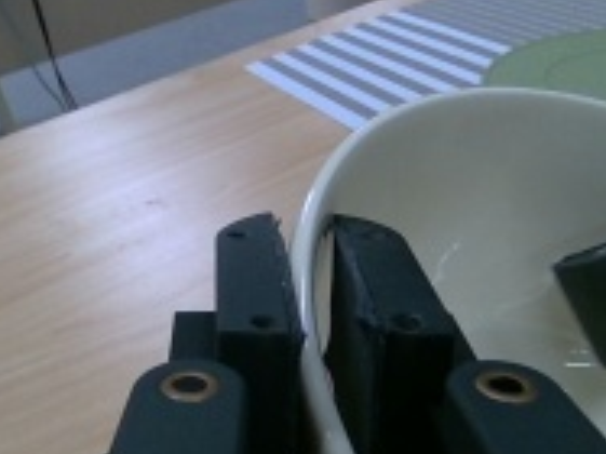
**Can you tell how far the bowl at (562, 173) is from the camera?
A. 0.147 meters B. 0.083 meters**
A.

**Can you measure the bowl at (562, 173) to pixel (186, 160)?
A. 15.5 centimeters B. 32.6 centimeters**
B.

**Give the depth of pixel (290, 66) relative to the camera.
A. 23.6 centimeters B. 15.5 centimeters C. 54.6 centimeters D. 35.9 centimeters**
C.

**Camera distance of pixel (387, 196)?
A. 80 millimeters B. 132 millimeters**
B.

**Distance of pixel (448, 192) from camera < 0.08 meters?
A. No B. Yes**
A.

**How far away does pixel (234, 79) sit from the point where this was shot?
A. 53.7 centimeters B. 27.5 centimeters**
A.

